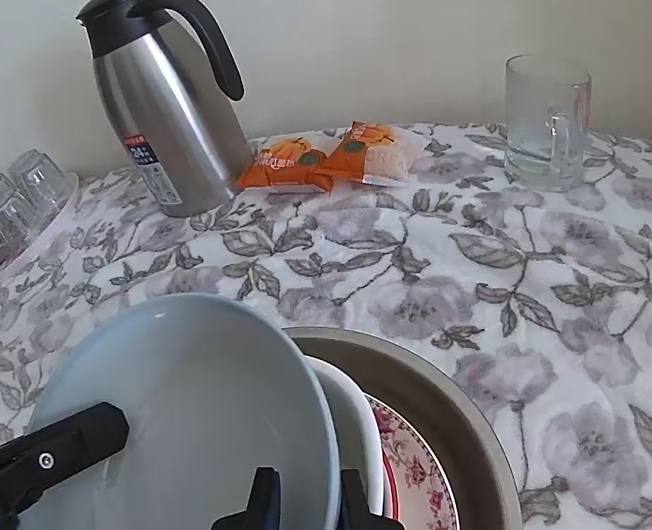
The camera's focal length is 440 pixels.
Query: What's the depth to the point at (414, 518) in centimetres? Roughly is fine. Return JSON.
Result: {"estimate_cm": 18}
Query: What depth would a depth sensor at the camera report for the point at (451, 508) in centimetres? Roughly is fine. Return JSON.
Result: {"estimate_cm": 16}
Query: Compute the depth of the point at (1, 162) in camera coordinates. Use centimetres. Roughly is fine. Return JSON.
Result: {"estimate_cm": 68}
